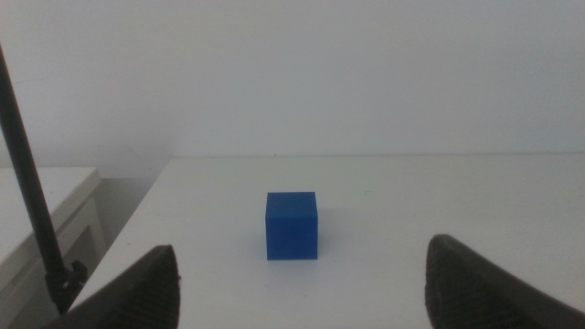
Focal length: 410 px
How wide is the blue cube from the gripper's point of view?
50 mm
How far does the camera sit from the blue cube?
418 mm
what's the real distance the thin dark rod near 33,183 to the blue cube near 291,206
266 mm
